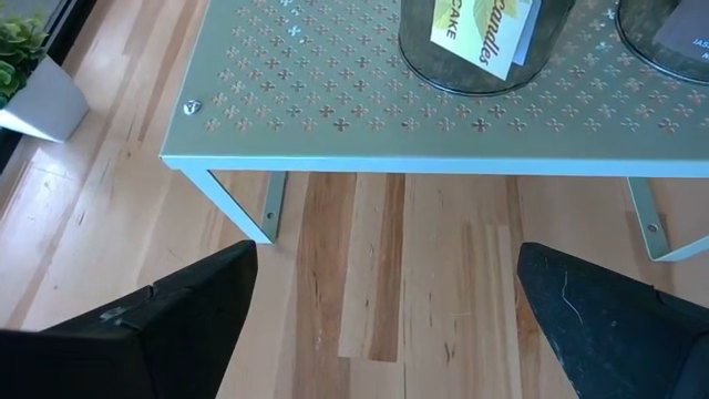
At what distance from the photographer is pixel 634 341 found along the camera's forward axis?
6.8 cm

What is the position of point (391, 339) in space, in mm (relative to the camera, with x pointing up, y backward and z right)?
(-104, -272, 26)

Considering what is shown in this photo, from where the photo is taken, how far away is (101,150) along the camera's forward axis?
369mm

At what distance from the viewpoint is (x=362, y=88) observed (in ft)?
0.59

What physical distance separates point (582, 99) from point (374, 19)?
0.383 ft

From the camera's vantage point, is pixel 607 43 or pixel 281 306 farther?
pixel 281 306

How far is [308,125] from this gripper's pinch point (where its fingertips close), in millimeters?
91

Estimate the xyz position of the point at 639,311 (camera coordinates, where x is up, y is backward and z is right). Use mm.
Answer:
(-20, -66, 53)

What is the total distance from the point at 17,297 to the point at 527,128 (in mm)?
414

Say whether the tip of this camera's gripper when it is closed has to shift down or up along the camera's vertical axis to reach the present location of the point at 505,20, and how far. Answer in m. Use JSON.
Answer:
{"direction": "up", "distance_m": 0.079}

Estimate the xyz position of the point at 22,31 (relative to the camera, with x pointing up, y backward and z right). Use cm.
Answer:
(14.8, -30.8, -28.9)

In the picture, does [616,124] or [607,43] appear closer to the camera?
[616,124]

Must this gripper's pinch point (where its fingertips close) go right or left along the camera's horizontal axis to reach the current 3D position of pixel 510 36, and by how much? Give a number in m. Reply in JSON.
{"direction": "right", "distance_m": 0.041}

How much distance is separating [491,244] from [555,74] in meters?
0.16

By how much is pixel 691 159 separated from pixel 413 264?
18.7cm

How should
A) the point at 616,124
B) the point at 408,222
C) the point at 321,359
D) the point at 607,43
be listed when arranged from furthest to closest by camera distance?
the point at 408,222 → the point at 321,359 → the point at 607,43 → the point at 616,124

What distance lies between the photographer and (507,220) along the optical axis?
1.006 ft

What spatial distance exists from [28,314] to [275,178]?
0.23 metres

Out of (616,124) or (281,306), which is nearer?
(616,124)

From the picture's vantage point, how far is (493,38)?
0.404 ft

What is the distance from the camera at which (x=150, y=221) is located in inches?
12.99

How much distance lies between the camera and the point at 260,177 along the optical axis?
1.117ft

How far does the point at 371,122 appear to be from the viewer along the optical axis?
6.66 inches

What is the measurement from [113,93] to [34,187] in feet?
0.42

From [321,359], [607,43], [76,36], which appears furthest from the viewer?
[76,36]

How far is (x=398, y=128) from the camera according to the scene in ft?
0.55

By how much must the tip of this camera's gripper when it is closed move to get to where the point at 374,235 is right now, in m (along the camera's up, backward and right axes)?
(-0.009, -0.199, 0.005)
